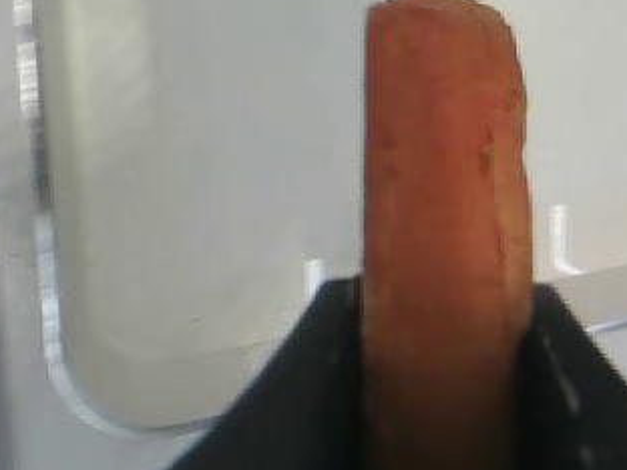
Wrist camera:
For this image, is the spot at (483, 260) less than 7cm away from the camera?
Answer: No.
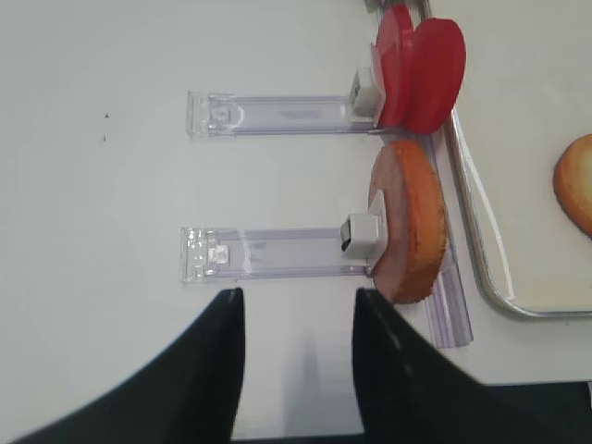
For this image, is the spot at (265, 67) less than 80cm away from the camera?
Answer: Yes.
